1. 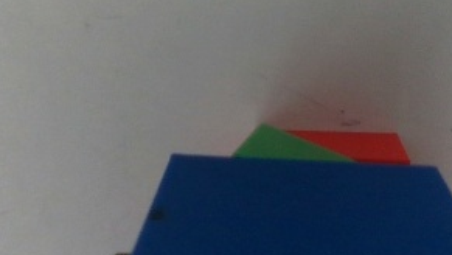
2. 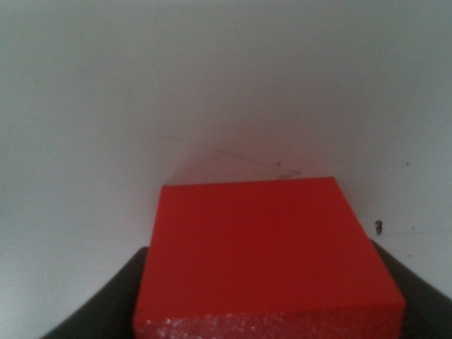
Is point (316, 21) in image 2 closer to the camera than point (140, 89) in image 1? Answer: yes
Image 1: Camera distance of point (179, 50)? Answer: ~24.9 centimetres
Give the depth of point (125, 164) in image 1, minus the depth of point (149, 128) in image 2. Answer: 14.8 centimetres
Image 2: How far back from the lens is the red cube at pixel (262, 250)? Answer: ~9.3 centimetres
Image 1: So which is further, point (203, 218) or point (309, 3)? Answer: point (309, 3)
